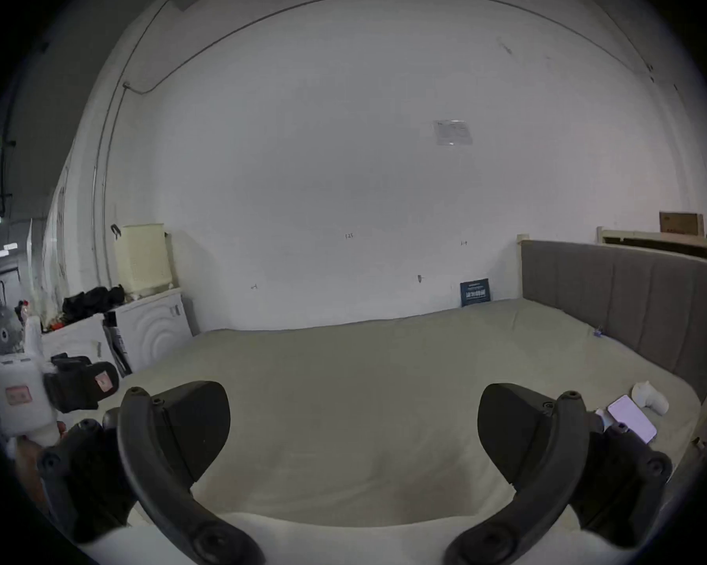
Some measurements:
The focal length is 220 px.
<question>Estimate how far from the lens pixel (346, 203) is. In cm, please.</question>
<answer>112.9 centimeters</answer>
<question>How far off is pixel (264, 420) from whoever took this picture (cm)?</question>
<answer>49.4 centimeters</answer>
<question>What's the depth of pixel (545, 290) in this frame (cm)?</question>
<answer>76.3 centimeters</answer>
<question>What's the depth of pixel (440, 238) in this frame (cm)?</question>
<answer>110.5 centimeters</answer>
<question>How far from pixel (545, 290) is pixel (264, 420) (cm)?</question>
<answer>117.7 centimeters</answer>
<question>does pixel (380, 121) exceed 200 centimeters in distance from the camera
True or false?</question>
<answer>False</answer>
